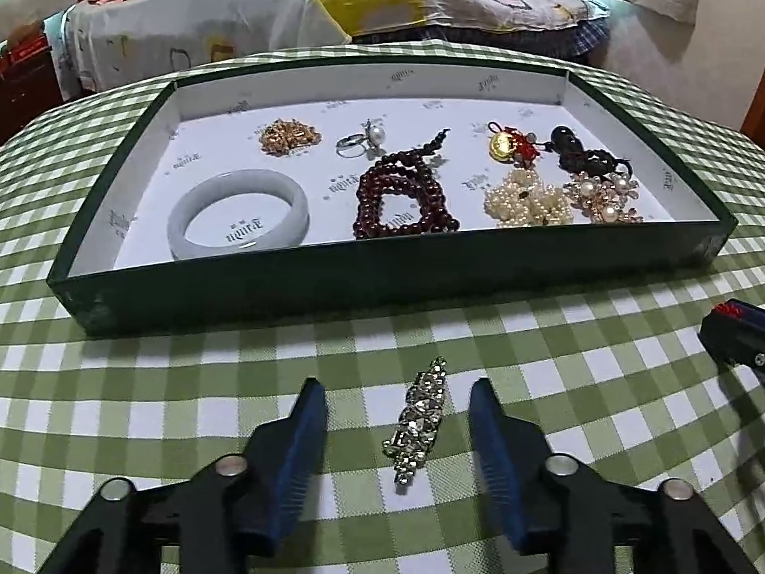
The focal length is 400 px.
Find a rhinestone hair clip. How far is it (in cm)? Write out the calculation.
Pixel: (416, 424)
Edge pixels: (400, 414), (438, 431)
Apparent span = √((438 − 400)² + (431 − 414)²) = 42 px
Physical span ≈ 1.3 cm
Depth = focal length × physical span / apparent span = 400 × 1.3 / 42 = 12.4 cm
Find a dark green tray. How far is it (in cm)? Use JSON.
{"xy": [386, 274], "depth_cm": 14.0}
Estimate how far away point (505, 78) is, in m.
0.295
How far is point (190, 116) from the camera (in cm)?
26.1
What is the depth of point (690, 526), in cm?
5.1
